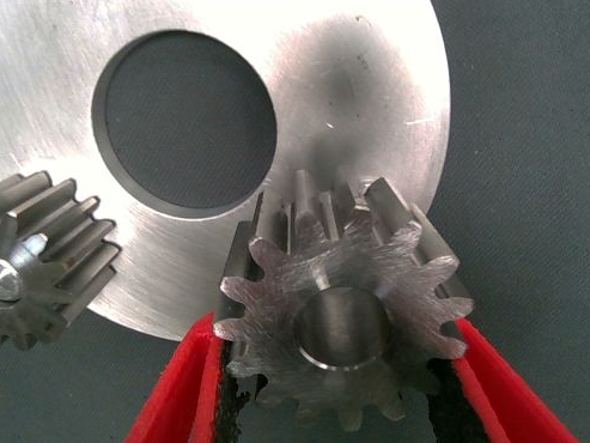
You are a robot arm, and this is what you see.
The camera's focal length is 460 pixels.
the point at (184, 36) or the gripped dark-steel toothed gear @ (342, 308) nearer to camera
The gripped dark-steel toothed gear @ (342, 308).

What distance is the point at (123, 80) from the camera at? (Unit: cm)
About 12.4 centimeters.

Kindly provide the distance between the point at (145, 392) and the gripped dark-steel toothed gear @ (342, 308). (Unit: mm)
About 119 millimeters.

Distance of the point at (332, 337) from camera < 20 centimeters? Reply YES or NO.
YES.

